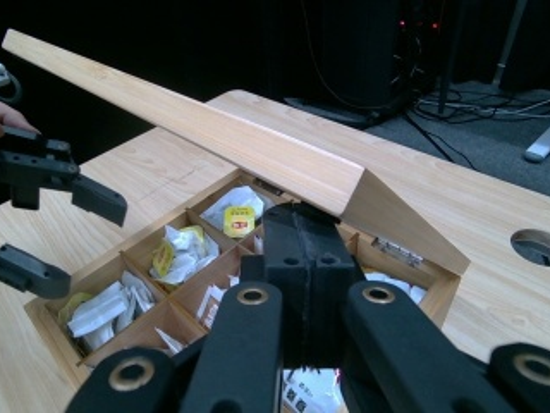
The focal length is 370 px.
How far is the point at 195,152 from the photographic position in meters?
0.56

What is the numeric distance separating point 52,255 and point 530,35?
2.22 m

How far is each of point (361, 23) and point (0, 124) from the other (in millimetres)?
1564

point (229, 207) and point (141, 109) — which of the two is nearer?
point (141, 109)

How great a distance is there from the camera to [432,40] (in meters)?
1.88

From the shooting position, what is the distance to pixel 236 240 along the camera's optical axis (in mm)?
337

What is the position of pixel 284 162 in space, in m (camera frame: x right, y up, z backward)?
(0.002, 0.010, -0.085)

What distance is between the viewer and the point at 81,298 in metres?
0.29

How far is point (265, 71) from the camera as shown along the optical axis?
1657 mm

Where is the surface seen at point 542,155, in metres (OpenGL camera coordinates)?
(1.054, 0.200, -1.501)

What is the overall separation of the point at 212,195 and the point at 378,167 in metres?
0.24

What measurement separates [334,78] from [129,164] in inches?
54.69

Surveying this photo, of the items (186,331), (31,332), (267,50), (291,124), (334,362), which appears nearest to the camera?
(334,362)

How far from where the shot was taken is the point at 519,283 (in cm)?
34.4

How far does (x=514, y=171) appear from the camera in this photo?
149.7 cm

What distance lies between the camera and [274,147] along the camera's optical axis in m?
0.09

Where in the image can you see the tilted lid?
(183,121)

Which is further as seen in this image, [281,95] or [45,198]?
[281,95]
